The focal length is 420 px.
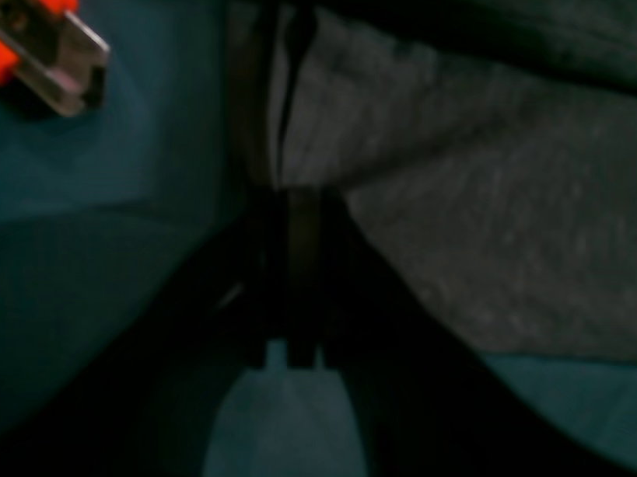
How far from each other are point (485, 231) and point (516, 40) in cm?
5.2

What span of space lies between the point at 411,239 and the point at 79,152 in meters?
0.086

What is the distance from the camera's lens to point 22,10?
0.288 feet

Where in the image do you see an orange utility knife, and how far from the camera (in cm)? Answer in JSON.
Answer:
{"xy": [12, 34], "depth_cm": 8.6}

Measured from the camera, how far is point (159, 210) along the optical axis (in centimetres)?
10.3

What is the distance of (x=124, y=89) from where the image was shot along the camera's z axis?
0.099 meters

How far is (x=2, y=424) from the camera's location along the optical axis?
10.1 centimetres

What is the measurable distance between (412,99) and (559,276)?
0.070 m

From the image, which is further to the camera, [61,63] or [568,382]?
[568,382]

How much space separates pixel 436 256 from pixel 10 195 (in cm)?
10.9

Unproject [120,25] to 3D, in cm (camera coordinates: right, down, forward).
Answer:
(-4.6, -5.0, 9.7)

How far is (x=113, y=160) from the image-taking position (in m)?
0.100

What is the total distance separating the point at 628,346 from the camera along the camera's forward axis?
138 millimetres

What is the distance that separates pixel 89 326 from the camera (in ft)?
0.338

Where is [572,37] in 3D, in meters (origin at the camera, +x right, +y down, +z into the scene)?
(0.069, -0.055, 0.121)

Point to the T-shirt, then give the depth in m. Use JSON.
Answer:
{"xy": [529, 225], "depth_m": 0.126}

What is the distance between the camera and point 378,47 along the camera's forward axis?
4.30 inches

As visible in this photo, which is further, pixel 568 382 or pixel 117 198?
pixel 568 382
